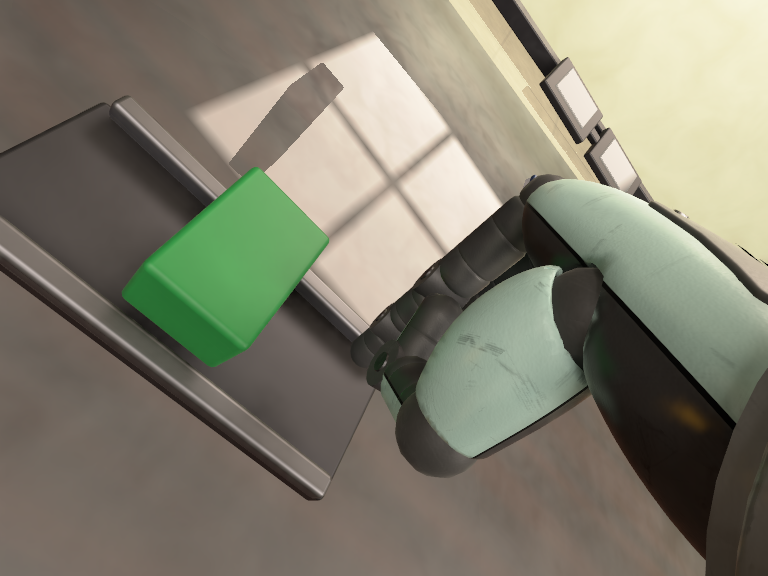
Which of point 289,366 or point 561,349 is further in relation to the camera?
point 289,366

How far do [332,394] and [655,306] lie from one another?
127mm

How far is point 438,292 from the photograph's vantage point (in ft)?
0.429

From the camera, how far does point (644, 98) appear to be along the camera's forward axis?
3.182 m

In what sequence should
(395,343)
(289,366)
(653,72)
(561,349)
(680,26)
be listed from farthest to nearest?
(653,72) → (680,26) → (289,366) → (395,343) → (561,349)

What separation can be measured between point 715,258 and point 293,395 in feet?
0.424

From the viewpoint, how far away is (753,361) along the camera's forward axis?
0.166 ft

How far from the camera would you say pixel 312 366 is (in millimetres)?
168

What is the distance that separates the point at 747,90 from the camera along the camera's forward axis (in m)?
2.935

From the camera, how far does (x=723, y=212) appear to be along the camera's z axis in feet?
11.438

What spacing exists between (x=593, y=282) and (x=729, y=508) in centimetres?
3.8

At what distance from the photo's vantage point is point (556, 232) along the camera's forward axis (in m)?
0.090

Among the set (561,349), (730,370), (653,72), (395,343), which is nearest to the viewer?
(730,370)

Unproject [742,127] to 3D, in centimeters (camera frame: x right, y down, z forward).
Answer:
(241.4, -108.1, 307.8)

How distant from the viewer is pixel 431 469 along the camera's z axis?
0.298ft

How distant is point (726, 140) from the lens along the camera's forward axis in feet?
10.379

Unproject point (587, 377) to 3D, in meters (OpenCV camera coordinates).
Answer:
(0.031, 0.014, 0.070)

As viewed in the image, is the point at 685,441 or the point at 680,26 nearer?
the point at 685,441

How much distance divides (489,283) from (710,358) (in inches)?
3.52

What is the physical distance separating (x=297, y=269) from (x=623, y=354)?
0.300 ft

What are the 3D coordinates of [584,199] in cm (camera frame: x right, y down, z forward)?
(4.0, -1.8, 9.1)

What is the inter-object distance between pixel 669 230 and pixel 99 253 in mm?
142

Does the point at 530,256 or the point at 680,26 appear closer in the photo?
the point at 530,256
